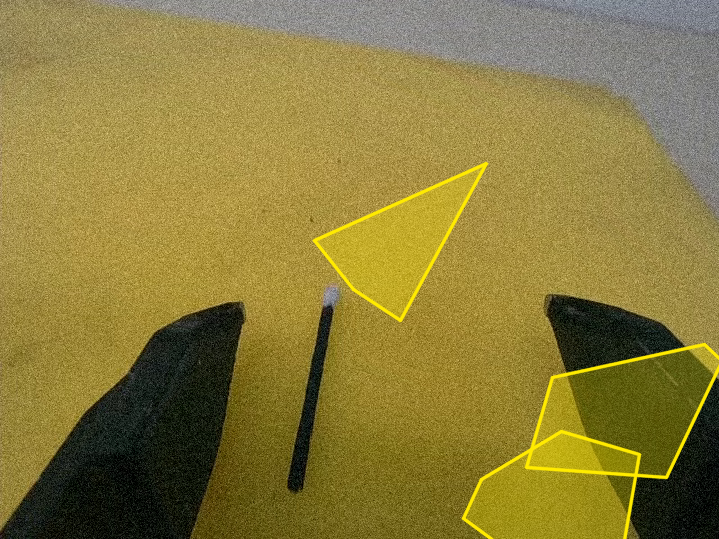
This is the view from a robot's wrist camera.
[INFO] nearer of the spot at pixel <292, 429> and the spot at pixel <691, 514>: spot at pixel <691, 514>
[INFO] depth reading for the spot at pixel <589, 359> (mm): 86
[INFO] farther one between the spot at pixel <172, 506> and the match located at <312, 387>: match located at <312, 387>
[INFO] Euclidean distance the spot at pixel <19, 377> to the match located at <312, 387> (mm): 72
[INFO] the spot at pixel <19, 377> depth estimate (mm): 108
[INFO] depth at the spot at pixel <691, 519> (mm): 61
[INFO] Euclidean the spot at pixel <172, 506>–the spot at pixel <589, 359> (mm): 77
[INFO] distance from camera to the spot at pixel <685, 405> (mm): 61
